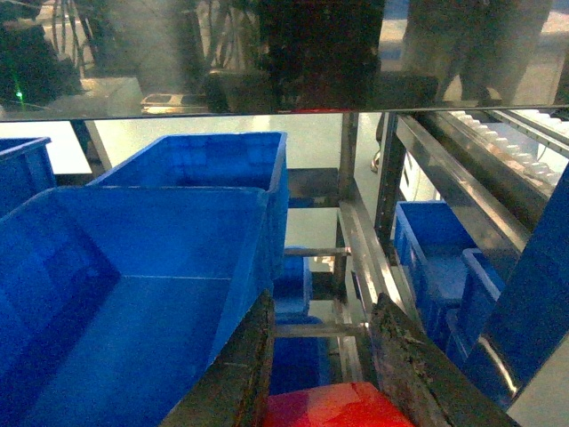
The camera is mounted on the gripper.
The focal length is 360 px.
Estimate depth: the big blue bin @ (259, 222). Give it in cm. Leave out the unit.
42.8
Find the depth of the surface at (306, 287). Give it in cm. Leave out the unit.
102.0
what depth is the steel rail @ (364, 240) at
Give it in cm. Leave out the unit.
73.2
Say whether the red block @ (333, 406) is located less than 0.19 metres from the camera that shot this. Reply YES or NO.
YES
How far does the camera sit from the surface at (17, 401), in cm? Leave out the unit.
41.3
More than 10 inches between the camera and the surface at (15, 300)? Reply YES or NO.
YES
